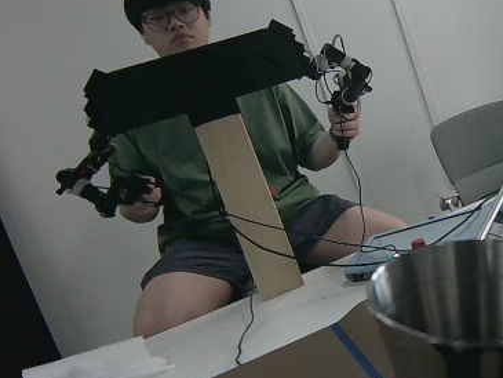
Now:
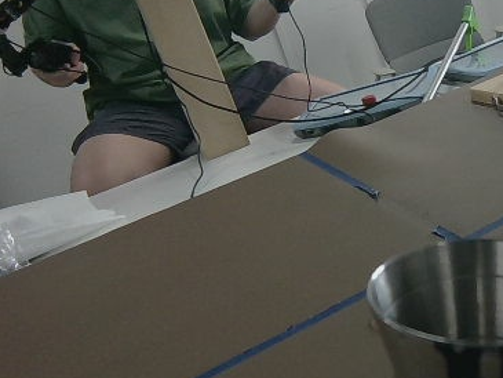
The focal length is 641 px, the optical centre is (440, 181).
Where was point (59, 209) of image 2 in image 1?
[115, 359]
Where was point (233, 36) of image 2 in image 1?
[299, 169]
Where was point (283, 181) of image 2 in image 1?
[308, 362]
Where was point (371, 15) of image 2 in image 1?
[436, 139]
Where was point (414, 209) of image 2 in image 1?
out of view
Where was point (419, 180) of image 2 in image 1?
out of view
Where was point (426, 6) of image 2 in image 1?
[490, 128]
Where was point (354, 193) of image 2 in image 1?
out of view
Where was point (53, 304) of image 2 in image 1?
out of view
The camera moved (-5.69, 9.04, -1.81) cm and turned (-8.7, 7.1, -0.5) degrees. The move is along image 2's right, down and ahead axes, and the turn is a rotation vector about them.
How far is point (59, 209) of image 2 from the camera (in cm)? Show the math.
In image 1: (115, 359)
Lens distortion: small
With the camera's turn undone = (115, 359) rotated by (8.7, -7.1, 0.5) degrees = (19, 263)
Parallax in y = 263 - 209 = 54 px
Pixels from centre = 263 - 181 = 82 px
Depth = (focal length × move down - pixels from centre × move ahead) / parallax = (641 × 9.04 - 82 × (-1.81)) / 54 = (5794.64 - (-148.42)) / 54 = 5943.06 / 54 = 110.1 cm
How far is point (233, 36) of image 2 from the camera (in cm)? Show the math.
In image 1: (299, 169)
Lens distortion: small
With the camera's turn undone = (299, 169) rotated by (8.7, -7.1, 0.5) degrees = (211, 67)
Parallax in y = 67 - 36 = 31 px
Pixels from centre = 67 - 181 = -114 px
Depth = (focal length × move down - pixels from centre × move ahead) / parallax = (641 × 9.04 - (-114) × (-1.81)) / 31 = (5794.64 - 206.34) / 31 = 5588.3 / 31 = 180.3 cm
